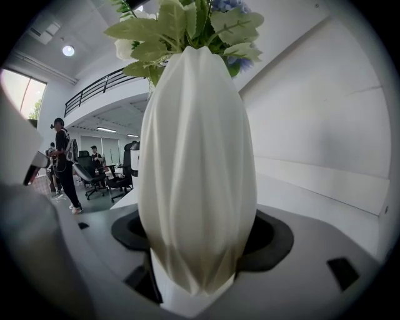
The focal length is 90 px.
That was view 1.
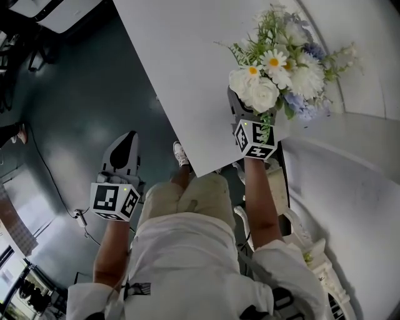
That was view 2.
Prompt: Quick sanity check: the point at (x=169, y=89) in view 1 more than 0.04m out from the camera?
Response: yes

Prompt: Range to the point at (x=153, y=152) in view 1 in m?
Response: Depth: 0.060m.

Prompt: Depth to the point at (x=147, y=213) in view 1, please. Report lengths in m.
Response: Estimated at 0.059m.

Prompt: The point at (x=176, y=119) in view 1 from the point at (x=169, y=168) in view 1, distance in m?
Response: It comes to 0.033m.

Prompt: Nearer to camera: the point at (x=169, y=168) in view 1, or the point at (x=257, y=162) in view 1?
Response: The point at (x=169, y=168) in view 1, I think.

